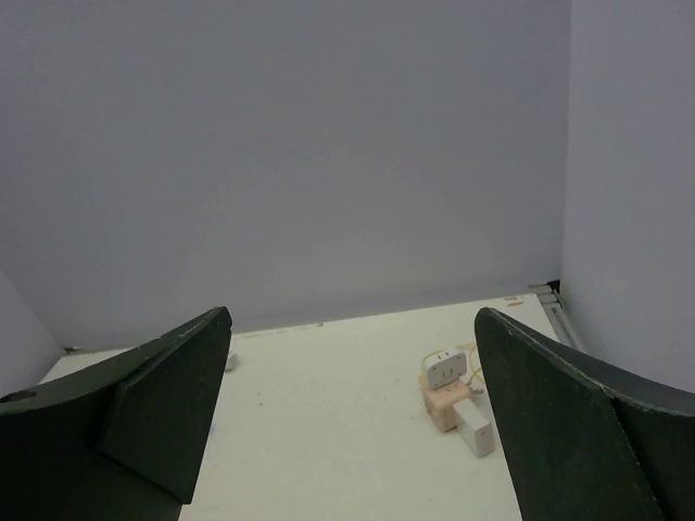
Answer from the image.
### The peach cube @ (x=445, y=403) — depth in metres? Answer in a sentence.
Along the camera's viewing axis, the peach cube @ (x=445, y=403) is 0.610 metres out.

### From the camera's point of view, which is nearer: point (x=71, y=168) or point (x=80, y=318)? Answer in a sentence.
Of point (x=71, y=168) and point (x=80, y=318), the one in front from the camera's view is point (x=71, y=168).

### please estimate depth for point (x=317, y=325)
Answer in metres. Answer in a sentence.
Measured from the camera, point (x=317, y=325) is 0.917 metres away.

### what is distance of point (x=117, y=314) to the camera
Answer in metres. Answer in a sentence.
Point (x=117, y=314) has a depth from the camera of 0.996 metres.

